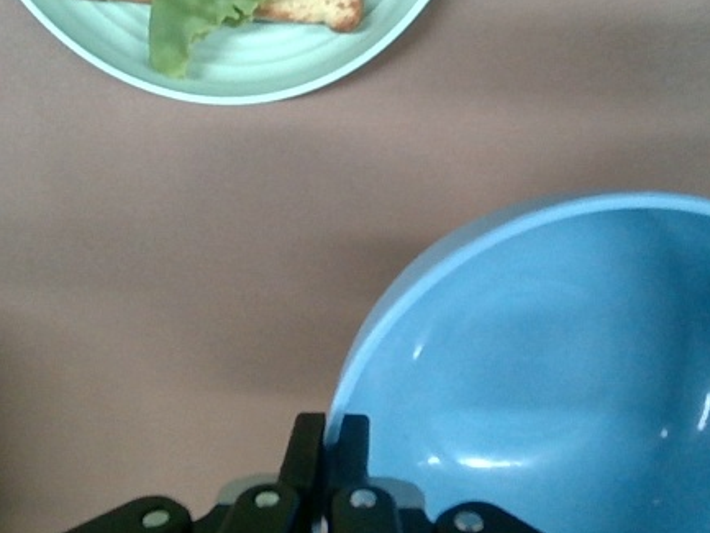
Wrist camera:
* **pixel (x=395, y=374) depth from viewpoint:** 7 in
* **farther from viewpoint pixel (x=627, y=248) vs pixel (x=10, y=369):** pixel (x=10, y=369)
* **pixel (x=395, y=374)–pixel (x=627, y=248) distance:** 3 in
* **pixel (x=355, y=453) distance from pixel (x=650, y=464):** 4 in
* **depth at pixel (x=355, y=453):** 6 in
